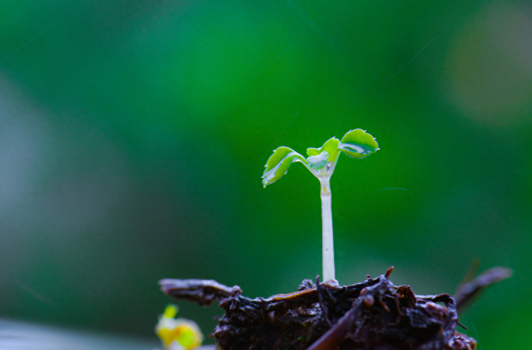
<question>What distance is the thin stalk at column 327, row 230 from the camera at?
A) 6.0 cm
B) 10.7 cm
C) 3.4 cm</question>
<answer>A</answer>
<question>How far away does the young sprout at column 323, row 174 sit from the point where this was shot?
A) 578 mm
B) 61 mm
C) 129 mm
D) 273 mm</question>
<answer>B</answer>
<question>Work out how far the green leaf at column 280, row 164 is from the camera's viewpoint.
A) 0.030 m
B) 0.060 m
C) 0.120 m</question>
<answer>B</answer>
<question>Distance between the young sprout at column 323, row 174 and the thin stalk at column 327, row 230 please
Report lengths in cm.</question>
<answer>1.0 cm</answer>
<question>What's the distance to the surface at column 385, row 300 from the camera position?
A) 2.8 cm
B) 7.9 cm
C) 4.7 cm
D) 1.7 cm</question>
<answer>C</answer>
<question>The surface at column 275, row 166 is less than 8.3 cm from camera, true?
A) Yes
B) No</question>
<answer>A</answer>
